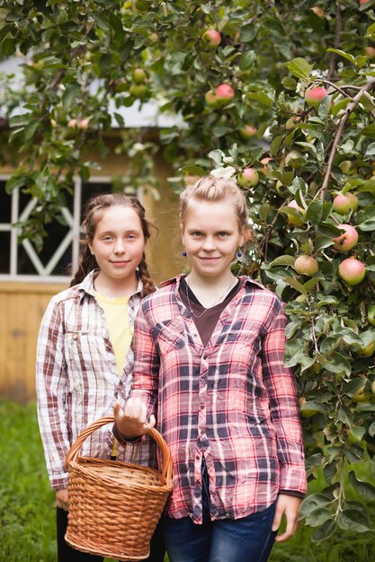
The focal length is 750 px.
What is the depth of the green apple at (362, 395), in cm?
187.3
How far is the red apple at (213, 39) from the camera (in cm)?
254.9
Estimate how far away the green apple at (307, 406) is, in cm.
185.4
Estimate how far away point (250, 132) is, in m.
2.945
